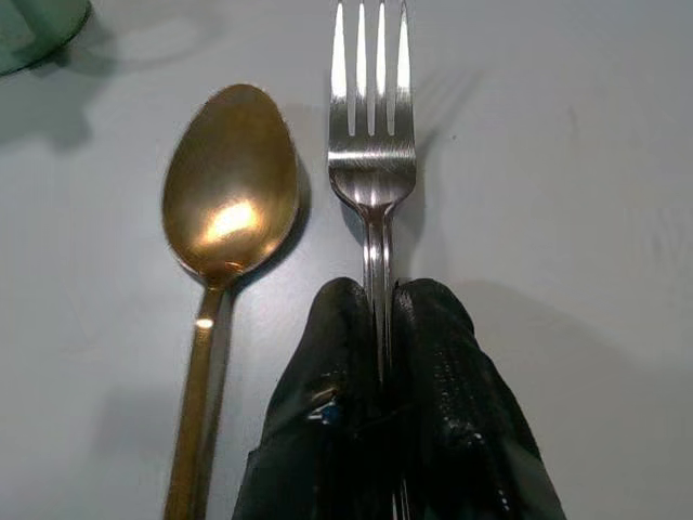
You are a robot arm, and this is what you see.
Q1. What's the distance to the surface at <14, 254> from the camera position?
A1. 129mm, roughly.

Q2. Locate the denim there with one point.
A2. I can't find the denim there in this picture.

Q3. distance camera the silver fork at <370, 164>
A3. Roughly 119mm from the viewpoint.

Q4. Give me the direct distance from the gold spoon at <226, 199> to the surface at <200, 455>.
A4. Close to 64mm.

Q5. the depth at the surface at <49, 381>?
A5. The surface at <49, 381> sits about 113mm away.

